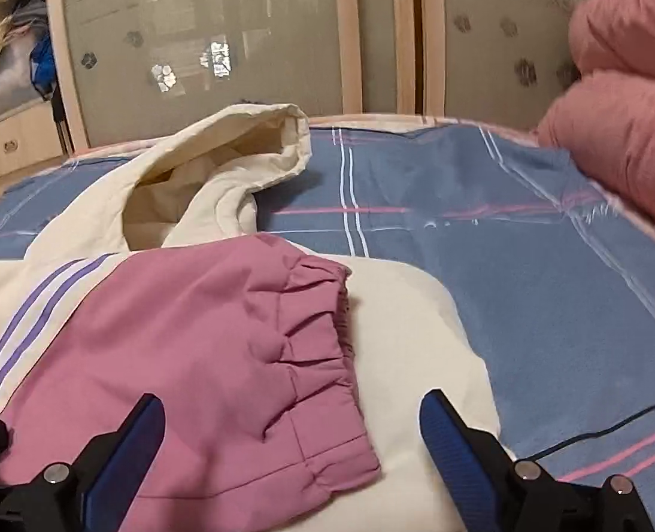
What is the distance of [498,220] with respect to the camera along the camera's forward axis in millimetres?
419

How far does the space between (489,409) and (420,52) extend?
3.243 ft

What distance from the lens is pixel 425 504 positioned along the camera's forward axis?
12.0cm

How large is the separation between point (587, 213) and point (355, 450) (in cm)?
49.8

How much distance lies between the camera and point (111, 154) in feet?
2.63

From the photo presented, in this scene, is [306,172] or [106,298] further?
[306,172]

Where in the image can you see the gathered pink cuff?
(324, 357)

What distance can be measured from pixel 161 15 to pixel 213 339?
38.54 inches

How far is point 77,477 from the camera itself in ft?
0.19

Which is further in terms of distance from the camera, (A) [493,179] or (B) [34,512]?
(A) [493,179]

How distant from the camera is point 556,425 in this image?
184 mm

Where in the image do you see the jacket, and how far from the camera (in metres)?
[420,339], 0.211 metres

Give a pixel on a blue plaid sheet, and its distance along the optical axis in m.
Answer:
[569,279], 0.318 m

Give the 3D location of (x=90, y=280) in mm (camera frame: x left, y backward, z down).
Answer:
(146, -195, 6)

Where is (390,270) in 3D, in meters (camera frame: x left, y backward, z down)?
(-0.045, -0.266, 0.003)

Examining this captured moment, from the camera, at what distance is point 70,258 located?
25.6cm

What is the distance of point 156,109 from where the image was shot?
0.88 m

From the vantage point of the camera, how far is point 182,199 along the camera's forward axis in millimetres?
382

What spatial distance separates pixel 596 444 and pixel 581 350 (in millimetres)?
89

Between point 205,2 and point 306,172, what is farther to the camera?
point 205,2
